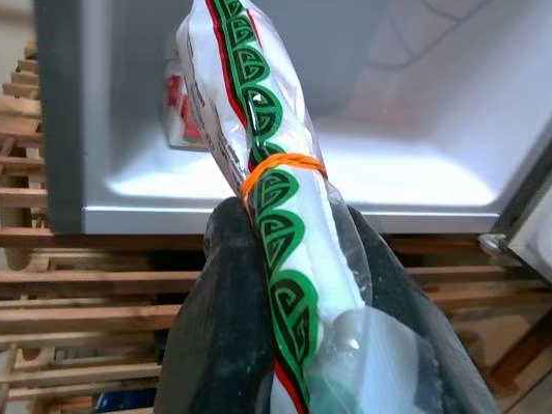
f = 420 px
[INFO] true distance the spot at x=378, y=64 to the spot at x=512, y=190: 20.9 cm
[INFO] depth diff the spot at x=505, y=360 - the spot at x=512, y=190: 12.3 cm
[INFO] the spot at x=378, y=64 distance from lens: 50.5 cm
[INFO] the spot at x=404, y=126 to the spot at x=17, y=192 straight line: 42.9 cm
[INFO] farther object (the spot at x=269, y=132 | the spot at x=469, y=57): the spot at x=469, y=57
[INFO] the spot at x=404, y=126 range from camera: 52.5 cm
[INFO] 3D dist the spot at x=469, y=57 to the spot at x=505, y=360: 37.0 cm
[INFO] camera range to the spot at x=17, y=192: 30.7 cm
